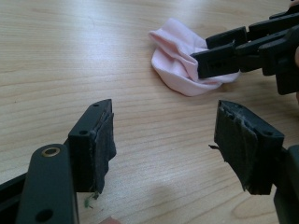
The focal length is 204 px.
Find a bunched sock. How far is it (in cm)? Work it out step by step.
Location: (173, 65)
Opposite edges: (151, 31), (214, 89)
Apparent size = sqrt((214 - 151)^2 + (89 - 31)^2) = 86 px
True size ≈ 8.6 cm
Depth = focal length * true size / apparent size = 204 * 8.6 / 86 = 20.4 cm
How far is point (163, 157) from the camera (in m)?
0.133
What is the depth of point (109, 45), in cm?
19.7
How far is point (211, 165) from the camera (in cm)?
13.8
